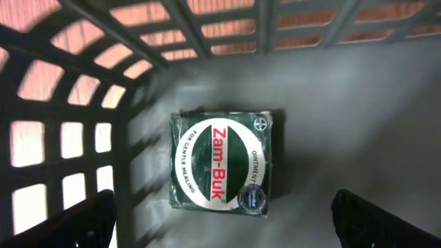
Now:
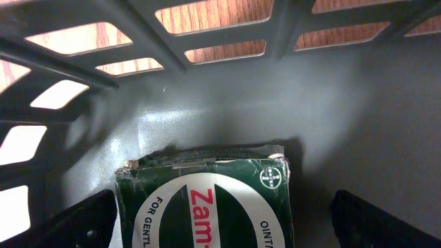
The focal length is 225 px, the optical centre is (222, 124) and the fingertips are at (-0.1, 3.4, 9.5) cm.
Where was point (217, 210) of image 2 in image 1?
[227, 142]
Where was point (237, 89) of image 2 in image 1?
[240, 73]
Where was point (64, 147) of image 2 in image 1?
[131, 105]
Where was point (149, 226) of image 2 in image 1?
[186, 147]
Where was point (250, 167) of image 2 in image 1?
[249, 117]
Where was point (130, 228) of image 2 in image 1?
[175, 148]
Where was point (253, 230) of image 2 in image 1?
[247, 155]
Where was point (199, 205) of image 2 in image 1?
[217, 138]
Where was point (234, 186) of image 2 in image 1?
[239, 128]
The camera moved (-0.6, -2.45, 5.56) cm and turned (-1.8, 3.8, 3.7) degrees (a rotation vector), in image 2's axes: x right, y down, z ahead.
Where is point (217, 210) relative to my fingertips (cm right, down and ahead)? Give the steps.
In image 1: (227, 142)
Lens distortion: small
With the camera's turn undone = (227, 142) rotated by (1.8, -3.8, -3.7) degrees = (213, 135)
Shift in y = 135 − 210 = -75 px
Pixels from centre = 135 − 124 = 11 px
Depth = (focal length × move down − pixels from centre × move ahead) / shift = (225 × (-2.45) − 11 × 5.56) / (-75) = (-551.25 − 61.16) / (-75) = -612.41 / (-75) = 8.2 cm
Right of the camera = (x − centre x) × depth / focal length = (217 − 222) × 8.2 / 225 = -0.2 cm
Down from the camera = (y − centre y) × depth / focal length = (210 − 124) × 8.2 / 225 = 3.1 cm
From the fingertips = (right, down, depth) − fingertips = (-0.2, 3.1, 8.2) − (-0.1, 3.4, 9.5) = (-0.1, -0.3, -1.3) cm
Would the fingertips close on that exact spot? yes
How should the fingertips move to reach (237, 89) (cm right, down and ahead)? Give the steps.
In image 1: (240, 73)
Lens distortion: small
With the camera's turn undone = (240, 73) rotated by (1.8, -3.8, -3.7) degrees = (222, 65)
Shift in y = 65 − 89 = -24 px
Pixels from centre = 65 − 124 = -59 px
Depth = (focal length × move down − pixels from centre × move ahead) / shift = (225 × (-2.45) − (-59) × 5.56) / (-24) = (-551.25 − (-328.04)) / (-24) = -223.21 / (-24) = 9.3 cm
Right of the camera = (x − centre x) × depth / focal length = (237 − 222) × 9.3 / 225 = 0.6 cm
Down from the camera = (y − centre y) × depth / focal length = (89 − 124) × 9.3 / 225 = -1.4 cm
From the fingertips = (right, down, depth) − fingertips = (0.6, -1.4, 9.3) − (-0.1, 3.4, 9.5) = (0.7, -4.8, -0.2) cm
Would the fingertips close on that exact spot? no
